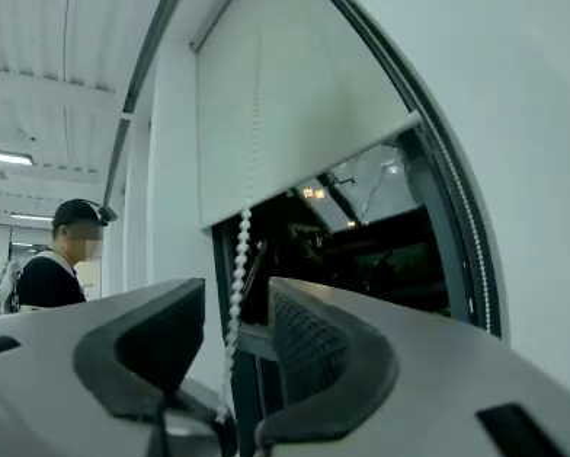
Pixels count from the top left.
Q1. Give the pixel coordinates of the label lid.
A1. not in frame

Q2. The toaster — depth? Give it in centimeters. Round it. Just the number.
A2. no toaster in view

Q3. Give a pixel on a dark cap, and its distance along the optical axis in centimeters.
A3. column 76, row 213, 65 centimetres

